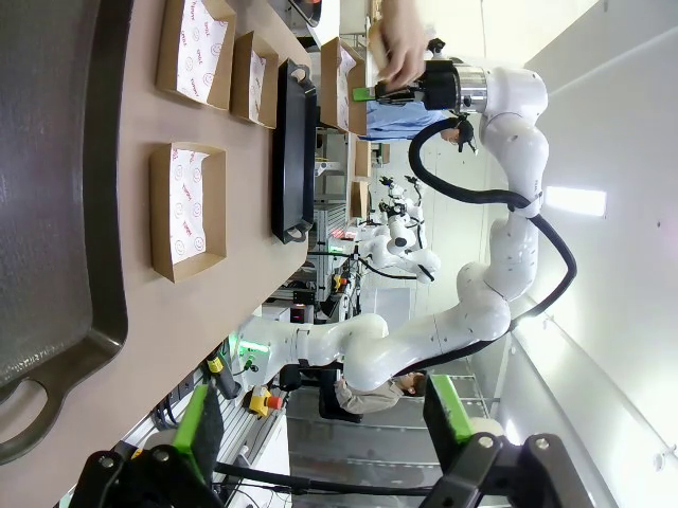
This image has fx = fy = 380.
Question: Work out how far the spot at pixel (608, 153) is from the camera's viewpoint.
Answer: 2173 mm

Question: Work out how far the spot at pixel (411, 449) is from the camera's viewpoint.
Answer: 3665 mm

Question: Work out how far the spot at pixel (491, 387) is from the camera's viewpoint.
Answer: 4269 mm

